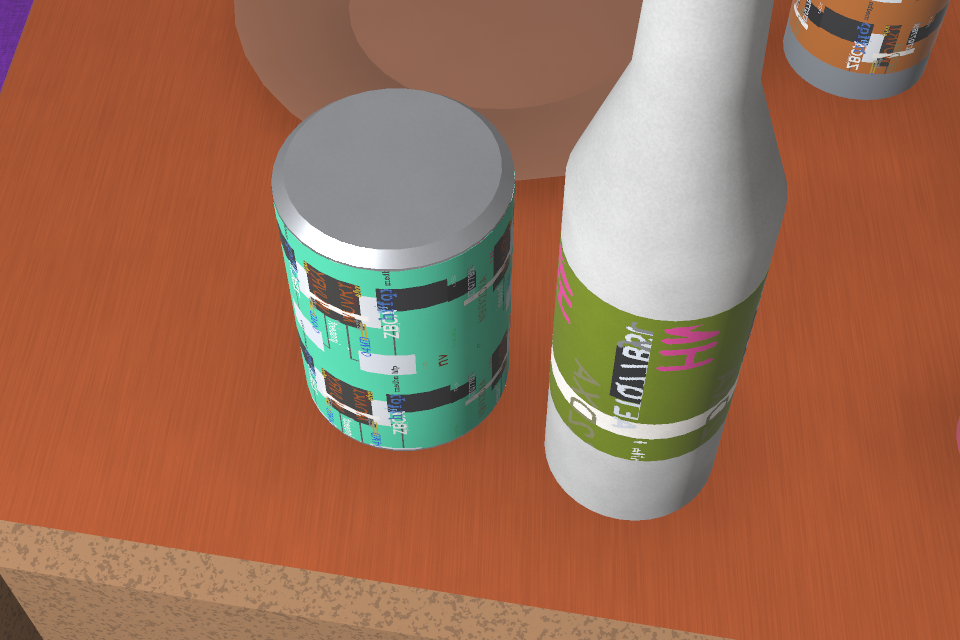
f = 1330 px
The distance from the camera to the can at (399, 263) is 383 millimeters.
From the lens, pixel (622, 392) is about 393 millimeters away.
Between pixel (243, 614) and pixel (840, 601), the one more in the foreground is pixel (243, 614).
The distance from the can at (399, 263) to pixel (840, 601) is 186 millimeters.
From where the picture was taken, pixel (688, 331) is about 365 millimeters away.
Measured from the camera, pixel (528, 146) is 541 millimeters away.
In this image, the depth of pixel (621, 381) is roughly 389 millimeters.
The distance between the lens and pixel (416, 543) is 449 millimeters.
